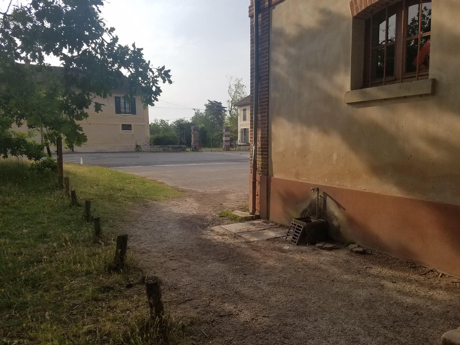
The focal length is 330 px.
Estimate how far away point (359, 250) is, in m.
4.969
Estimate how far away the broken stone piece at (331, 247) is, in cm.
527.7
